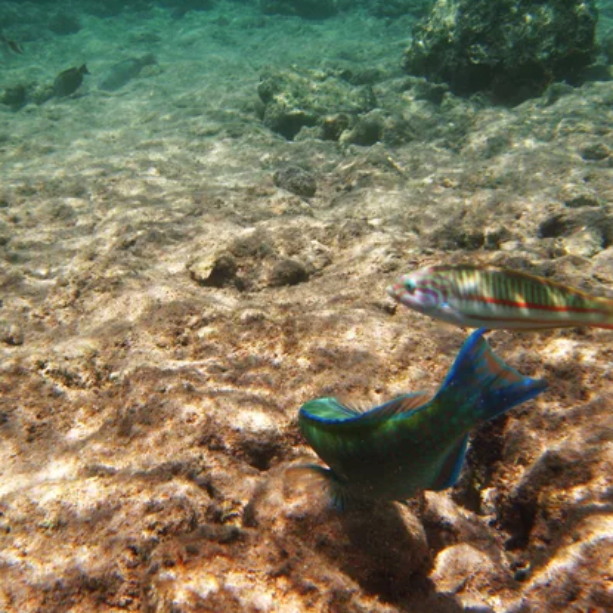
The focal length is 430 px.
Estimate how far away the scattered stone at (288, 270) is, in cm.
389.8
